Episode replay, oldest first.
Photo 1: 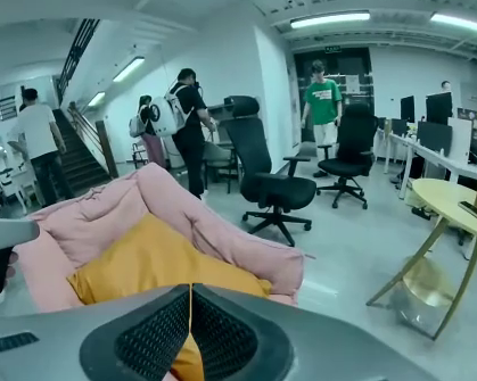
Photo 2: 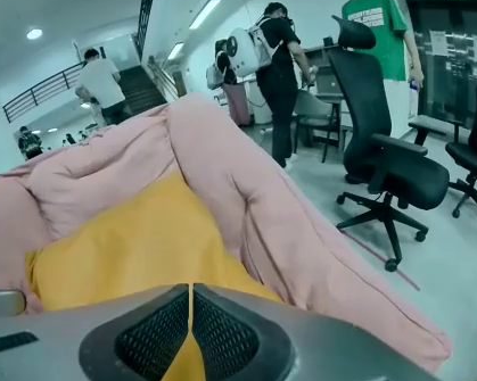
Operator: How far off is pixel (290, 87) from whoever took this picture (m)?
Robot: 1.33 metres.
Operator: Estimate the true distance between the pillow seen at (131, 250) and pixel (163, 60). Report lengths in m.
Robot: 5.72 metres.
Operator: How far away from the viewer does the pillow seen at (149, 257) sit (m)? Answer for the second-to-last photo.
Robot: 0.41 metres.
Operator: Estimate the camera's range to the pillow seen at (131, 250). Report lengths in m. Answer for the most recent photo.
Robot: 0.20 metres.
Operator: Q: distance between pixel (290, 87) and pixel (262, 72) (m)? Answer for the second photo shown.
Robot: 0.26 metres.
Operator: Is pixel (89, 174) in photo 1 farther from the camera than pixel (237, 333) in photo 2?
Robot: Yes.
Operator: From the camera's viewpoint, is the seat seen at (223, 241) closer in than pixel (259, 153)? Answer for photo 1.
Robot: Yes.
